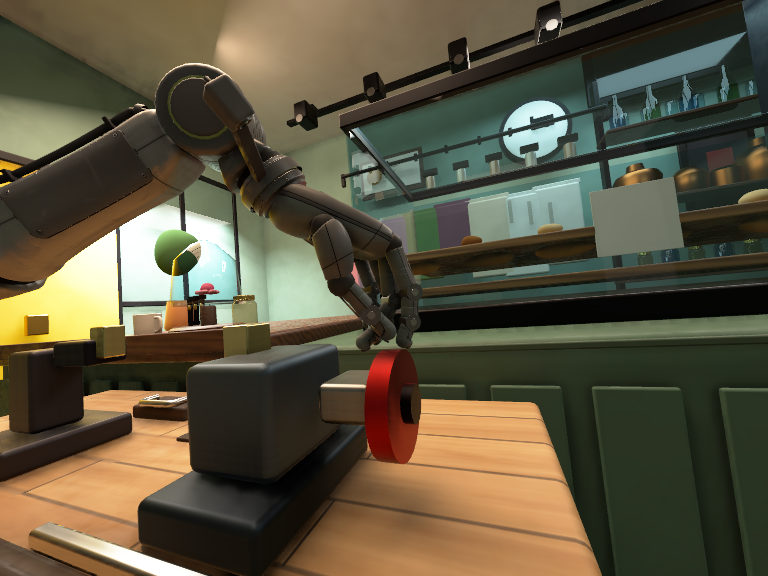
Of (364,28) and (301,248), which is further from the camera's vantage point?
(301,248)

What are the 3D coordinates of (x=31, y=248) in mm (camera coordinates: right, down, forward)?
(-294, -33, 245)

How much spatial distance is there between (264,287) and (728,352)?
4.083m

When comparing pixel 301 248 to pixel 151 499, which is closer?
pixel 151 499

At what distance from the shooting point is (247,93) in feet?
9.306

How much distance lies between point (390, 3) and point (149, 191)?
2.702m

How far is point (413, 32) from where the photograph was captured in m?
2.352

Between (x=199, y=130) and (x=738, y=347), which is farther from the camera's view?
(x=738, y=347)

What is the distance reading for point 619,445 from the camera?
0.524 meters

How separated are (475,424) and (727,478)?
448mm

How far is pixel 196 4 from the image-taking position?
200.1 centimetres

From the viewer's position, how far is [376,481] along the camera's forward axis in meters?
0.327

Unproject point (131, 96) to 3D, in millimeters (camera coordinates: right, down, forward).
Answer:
(-2279, -1728, 2658)

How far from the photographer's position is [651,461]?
0.508 metres

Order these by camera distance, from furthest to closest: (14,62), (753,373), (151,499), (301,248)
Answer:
(301,248) > (14,62) > (753,373) > (151,499)

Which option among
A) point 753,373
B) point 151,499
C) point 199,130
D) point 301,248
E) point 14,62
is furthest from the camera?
point 301,248

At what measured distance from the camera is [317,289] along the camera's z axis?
146.11 inches

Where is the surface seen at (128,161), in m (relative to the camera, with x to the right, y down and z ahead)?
(-0.213, -0.105, 0.245)

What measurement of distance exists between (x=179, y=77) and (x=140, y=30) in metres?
3.023

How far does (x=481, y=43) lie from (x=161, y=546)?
3.383 metres

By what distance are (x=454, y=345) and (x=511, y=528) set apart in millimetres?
397

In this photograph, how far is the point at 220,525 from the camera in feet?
0.743

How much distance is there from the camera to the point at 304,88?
2837 mm
